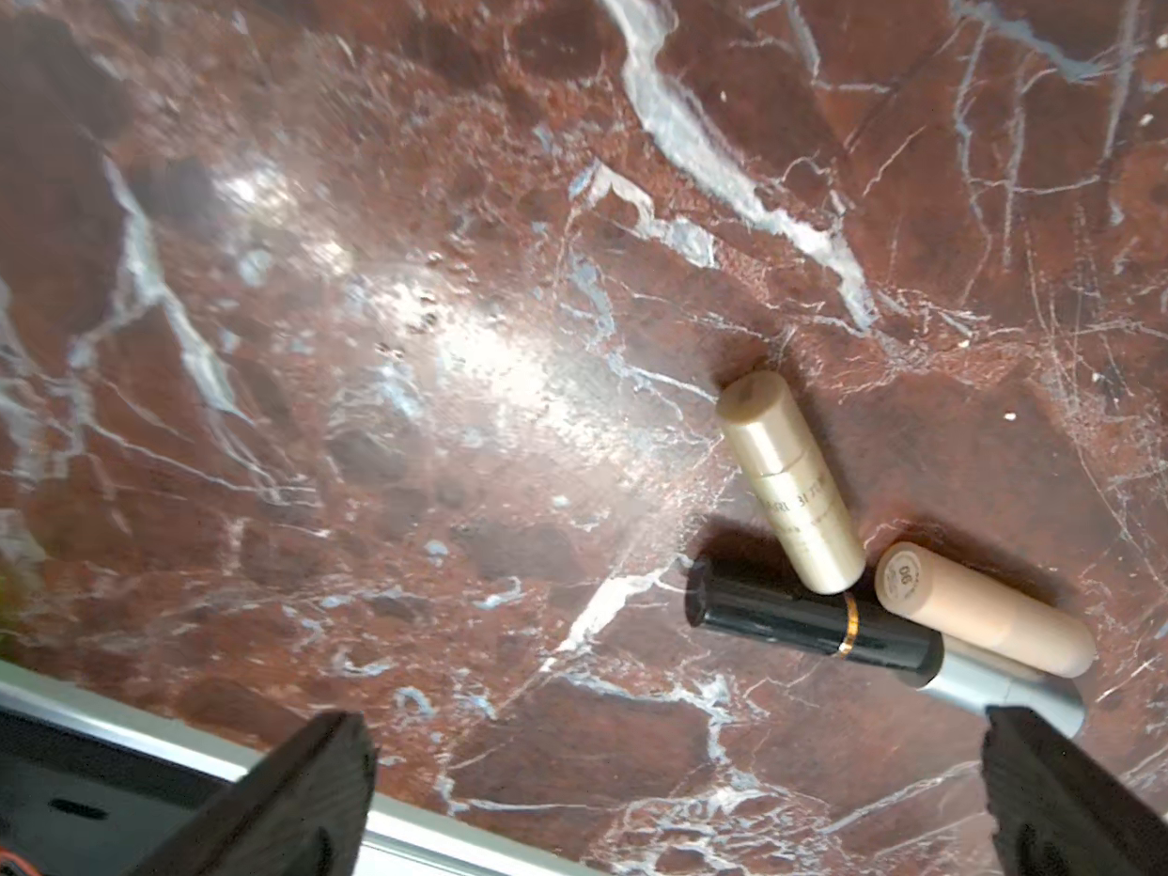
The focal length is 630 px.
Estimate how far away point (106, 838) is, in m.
0.202
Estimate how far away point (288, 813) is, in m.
0.078
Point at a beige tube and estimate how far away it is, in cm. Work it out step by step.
Position in the image: (772, 444)
Edges: (759, 501), (826, 467)
Size in the image = sqrt((826 - 759)^2 + (501 - 467)^2) = 75 px
Actual size: about 1.9 cm
Distance from the camera = focal length * actual size / size in the image = 630 * 1.9 / 75 = 16.0 cm
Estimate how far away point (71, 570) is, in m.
0.167
